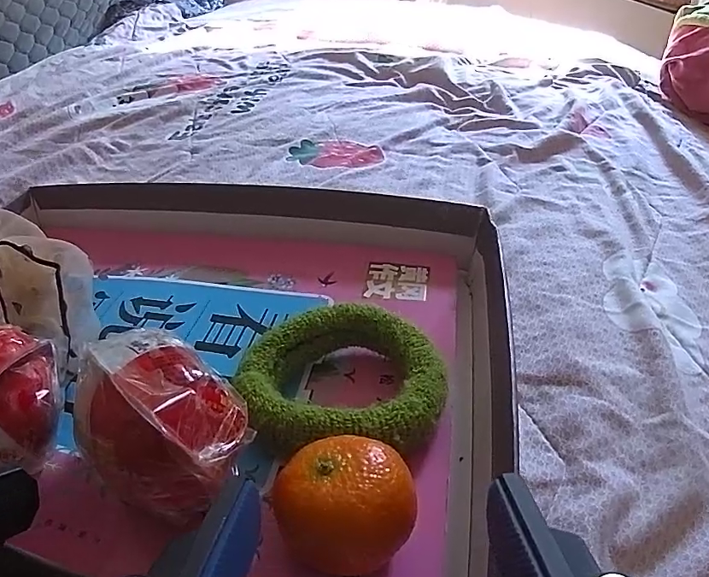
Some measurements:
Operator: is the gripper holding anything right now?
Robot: no, nothing's gripped
Operator: Along the viewing direction, how far away is the spot at x=213, y=414? Round it. Answer in a sentence.
Robot: Measured from the camera, the spot at x=213, y=414 is 5 inches away.
Operator: Need to know how much deeper the floral bedsheet at x=553, y=163 is than the spot at x=611, y=349. Round it. Answer in a sentence.
Robot: The camera's distance to the floral bedsheet at x=553, y=163 is greater than its distance to the spot at x=611, y=349 by 7 inches.
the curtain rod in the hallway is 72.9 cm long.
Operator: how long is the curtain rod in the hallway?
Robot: the hallway curtain rod is 72.9 cm long.
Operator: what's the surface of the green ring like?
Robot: it looks fuzzy and knitted, like yarn or terry cloth.
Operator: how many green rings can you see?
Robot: just one
